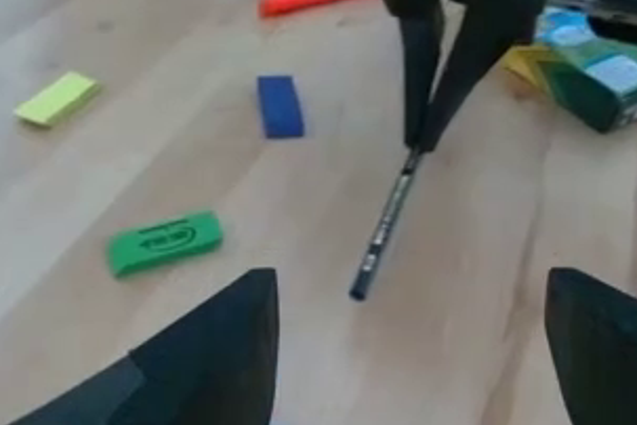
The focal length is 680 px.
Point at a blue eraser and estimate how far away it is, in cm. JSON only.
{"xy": [280, 112], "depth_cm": 37.1}
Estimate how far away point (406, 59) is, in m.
0.306
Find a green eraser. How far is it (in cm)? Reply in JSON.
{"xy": [141, 249], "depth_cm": 29.0}
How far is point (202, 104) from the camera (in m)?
0.382
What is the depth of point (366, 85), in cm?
40.7
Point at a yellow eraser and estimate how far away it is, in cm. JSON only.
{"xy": [62, 99], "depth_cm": 36.3}
